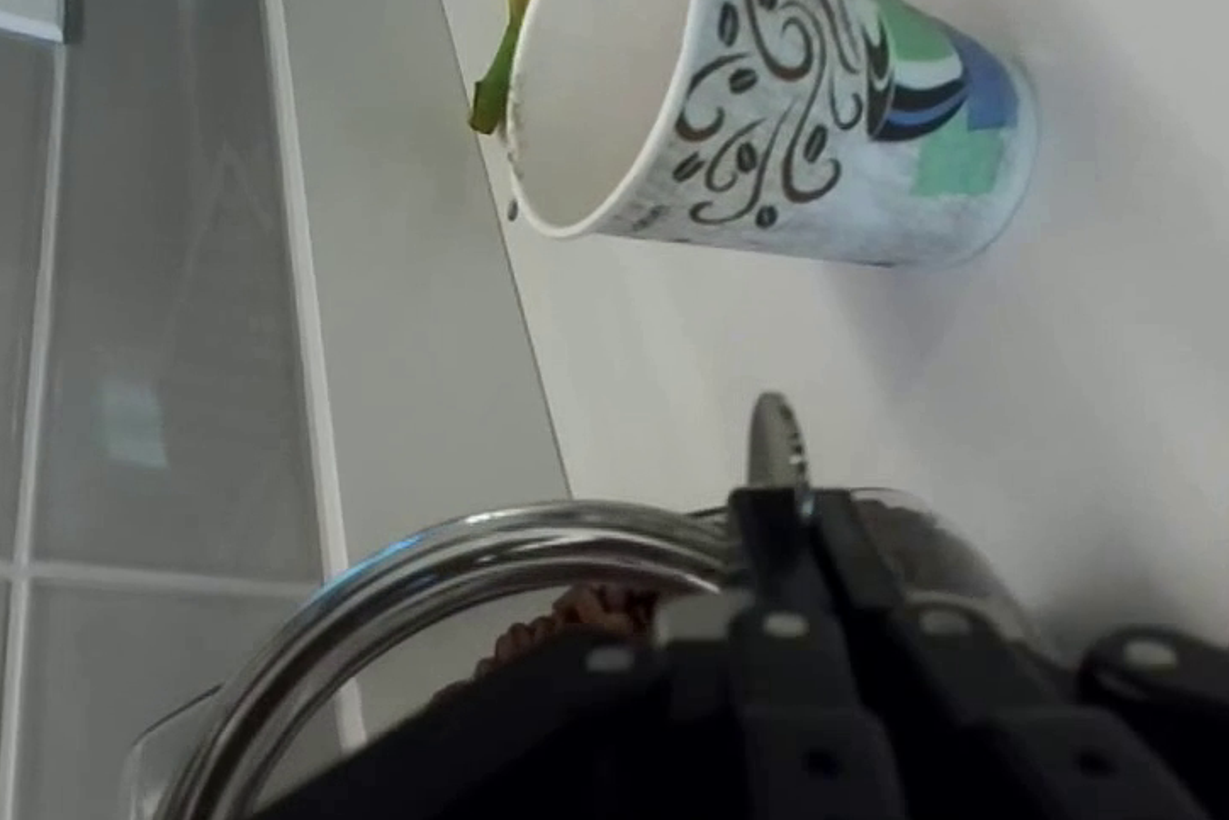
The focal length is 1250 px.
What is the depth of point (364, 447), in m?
0.479
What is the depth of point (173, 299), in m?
0.500
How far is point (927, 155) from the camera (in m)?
0.295
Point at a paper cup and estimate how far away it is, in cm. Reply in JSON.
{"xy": [751, 109], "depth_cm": 26.6}
